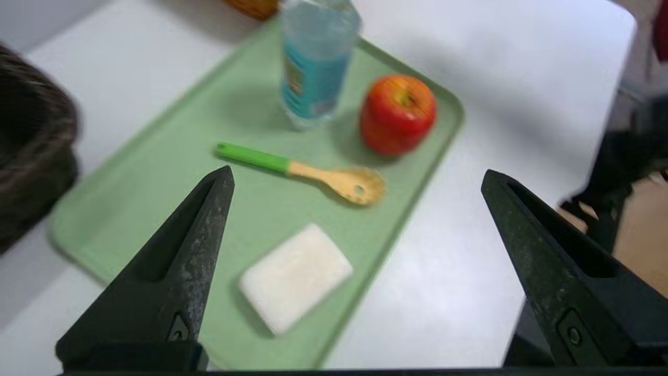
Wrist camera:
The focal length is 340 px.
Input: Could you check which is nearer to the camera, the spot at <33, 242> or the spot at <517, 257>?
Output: spot at <517, 257>
